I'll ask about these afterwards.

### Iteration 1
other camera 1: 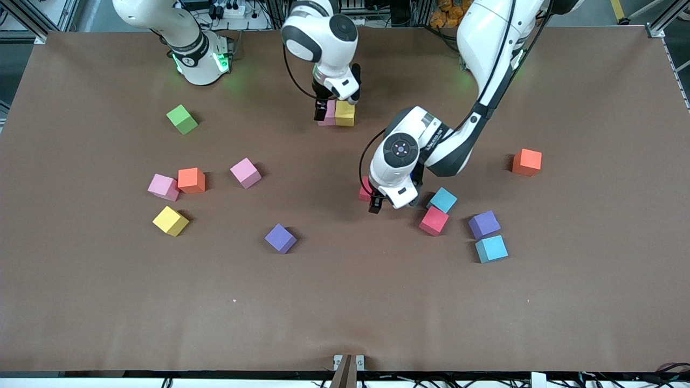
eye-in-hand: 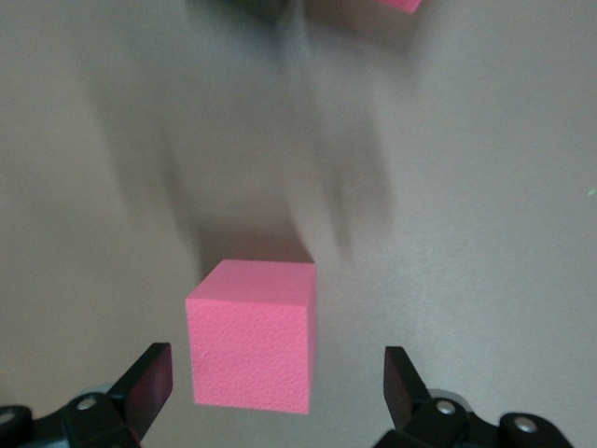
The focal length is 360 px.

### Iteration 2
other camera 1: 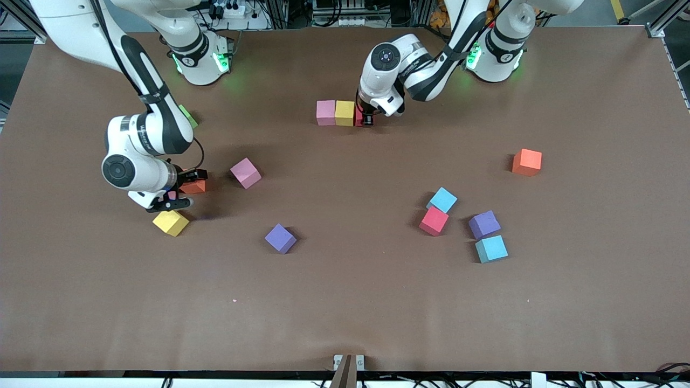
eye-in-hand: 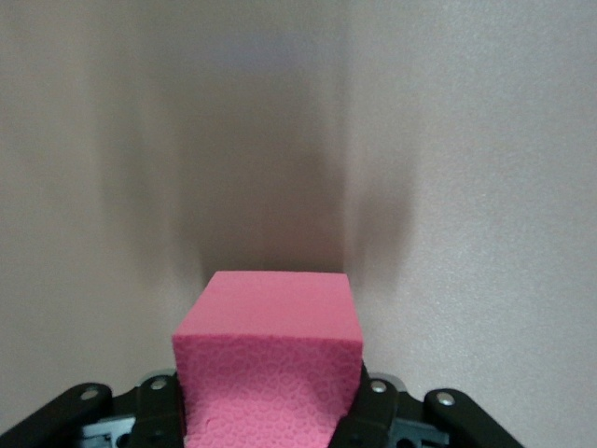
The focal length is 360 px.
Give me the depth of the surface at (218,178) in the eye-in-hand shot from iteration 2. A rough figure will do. ~168 millimeters.
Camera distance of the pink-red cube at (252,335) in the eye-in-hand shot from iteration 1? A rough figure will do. ~171 millimeters.
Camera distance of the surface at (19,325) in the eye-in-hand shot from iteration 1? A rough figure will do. ~258 millimeters.
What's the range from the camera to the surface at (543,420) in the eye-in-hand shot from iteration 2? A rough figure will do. ~169 millimeters.
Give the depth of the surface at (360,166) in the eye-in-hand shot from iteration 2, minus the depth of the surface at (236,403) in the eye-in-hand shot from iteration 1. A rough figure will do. -27 millimeters.
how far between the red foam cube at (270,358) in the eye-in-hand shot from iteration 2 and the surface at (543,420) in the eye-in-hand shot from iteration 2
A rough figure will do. ~145 millimeters.
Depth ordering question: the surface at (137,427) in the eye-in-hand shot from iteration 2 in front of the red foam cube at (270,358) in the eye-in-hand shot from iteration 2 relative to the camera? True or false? True.
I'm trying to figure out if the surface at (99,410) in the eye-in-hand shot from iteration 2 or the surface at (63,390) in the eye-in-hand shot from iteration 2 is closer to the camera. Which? The surface at (99,410) in the eye-in-hand shot from iteration 2.
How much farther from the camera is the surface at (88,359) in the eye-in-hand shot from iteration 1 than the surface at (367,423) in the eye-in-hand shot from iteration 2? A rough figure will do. 168 millimeters.
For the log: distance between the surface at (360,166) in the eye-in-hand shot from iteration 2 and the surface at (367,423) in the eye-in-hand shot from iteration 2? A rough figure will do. ~99 millimeters.
